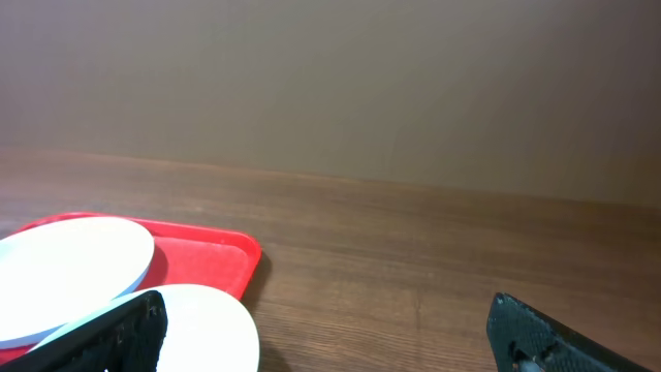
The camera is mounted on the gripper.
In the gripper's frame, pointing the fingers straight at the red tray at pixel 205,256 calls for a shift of 0.147 m left and 0.171 m down.
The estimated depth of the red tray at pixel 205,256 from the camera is 0.396 m.
